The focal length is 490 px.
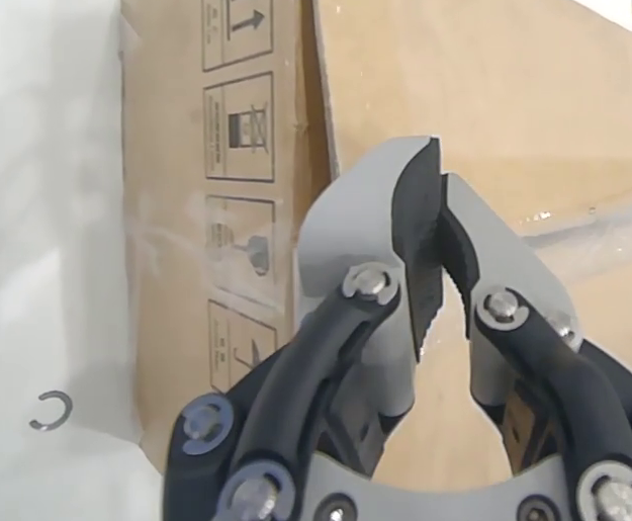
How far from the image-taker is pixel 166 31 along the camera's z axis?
0.205 meters

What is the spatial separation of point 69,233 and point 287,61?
0.568 feet

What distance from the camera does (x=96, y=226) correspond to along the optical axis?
0.881ft

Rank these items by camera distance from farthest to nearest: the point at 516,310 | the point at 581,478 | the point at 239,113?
1. the point at 239,113
2. the point at 516,310
3. the point at 581,478

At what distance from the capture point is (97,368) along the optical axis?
282mm

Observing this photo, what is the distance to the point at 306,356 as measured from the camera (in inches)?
3.35

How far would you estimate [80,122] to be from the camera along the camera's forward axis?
0.256 metres

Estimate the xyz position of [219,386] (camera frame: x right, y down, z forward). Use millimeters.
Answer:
(-33, 44, 194)

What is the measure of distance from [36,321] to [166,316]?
0.071 metres

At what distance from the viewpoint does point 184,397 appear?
22.6cm

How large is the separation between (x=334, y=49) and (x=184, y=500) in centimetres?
11.0

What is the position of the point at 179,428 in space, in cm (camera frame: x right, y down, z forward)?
(-2.0, 2.5, 8.4)

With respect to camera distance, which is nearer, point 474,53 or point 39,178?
point 474,53

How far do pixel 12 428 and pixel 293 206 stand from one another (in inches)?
7.89

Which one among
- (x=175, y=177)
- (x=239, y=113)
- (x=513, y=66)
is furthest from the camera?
(x=175, y=177)

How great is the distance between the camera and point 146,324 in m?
0.260

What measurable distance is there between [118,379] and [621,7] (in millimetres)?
713

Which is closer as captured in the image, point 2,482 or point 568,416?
point 568,416

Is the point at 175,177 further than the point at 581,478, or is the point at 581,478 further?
the point at 175,177

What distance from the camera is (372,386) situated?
0.325 ft

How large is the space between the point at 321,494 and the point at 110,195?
0.769 ft

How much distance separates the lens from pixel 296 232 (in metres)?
0.145

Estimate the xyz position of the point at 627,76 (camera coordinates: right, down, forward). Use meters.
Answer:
(0.184, -0.108, 0.246)
